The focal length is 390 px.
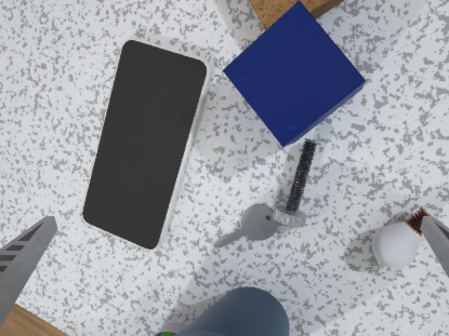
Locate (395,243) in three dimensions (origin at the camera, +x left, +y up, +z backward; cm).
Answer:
(-10.9, -4.8, -24.4)

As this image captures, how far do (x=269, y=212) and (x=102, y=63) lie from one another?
0.183m

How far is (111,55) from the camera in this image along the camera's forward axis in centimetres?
32.0

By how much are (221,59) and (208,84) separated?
0.021 metres

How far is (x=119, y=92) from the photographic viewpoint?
1.026 feet

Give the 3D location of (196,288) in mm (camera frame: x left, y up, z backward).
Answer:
(23, -99, -321)

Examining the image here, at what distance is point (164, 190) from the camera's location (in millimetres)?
310

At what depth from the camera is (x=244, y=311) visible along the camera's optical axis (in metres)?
0.252

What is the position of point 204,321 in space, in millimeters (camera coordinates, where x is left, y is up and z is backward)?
(12, -93, -235)

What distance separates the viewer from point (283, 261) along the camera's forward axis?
296mm

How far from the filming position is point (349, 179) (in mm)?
274

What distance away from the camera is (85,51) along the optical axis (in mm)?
327

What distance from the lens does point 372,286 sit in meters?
0.277

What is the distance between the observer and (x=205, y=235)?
0.313 meters
